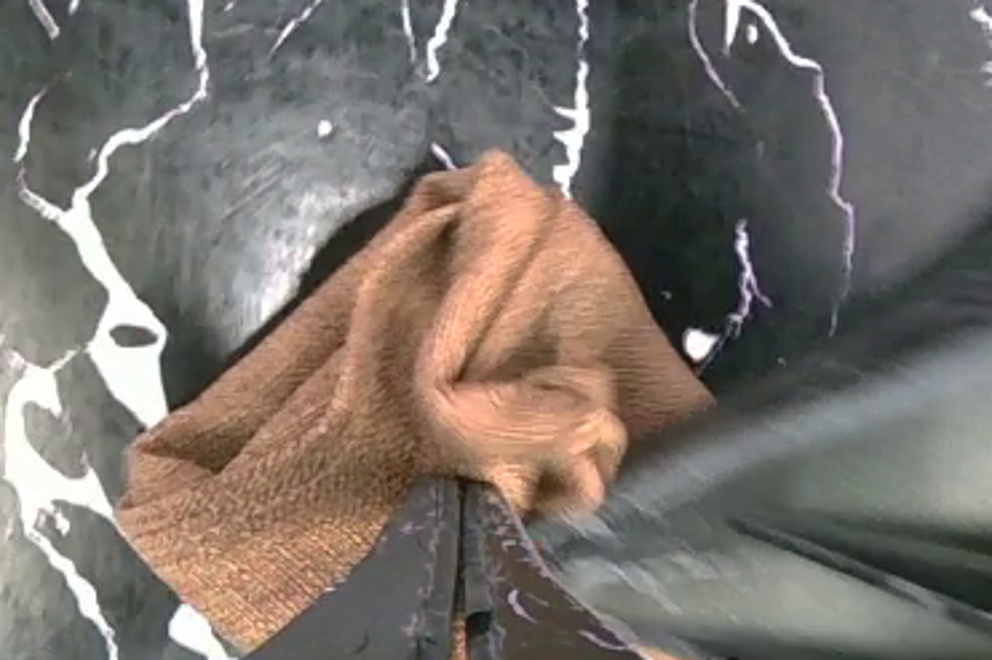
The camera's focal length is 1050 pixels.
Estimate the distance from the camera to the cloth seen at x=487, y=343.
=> around 15.2cm
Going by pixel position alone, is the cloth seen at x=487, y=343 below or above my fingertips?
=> above
